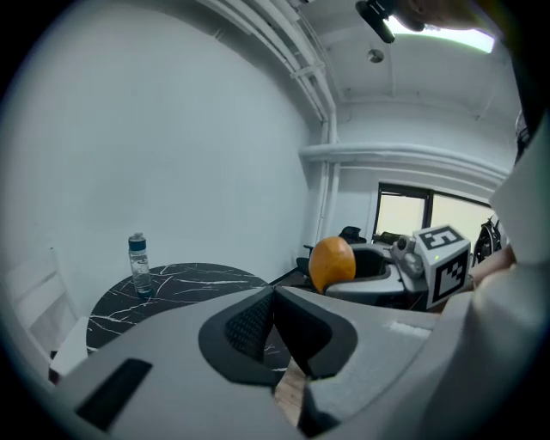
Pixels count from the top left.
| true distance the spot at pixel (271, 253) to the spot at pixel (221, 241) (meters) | 0.774 |
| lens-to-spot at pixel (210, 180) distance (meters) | 0.879 |
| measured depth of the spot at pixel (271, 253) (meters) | 1.642 |
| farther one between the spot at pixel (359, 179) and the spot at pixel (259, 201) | spot at pixel (359, 179) |
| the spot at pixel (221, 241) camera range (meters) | 1.035 |
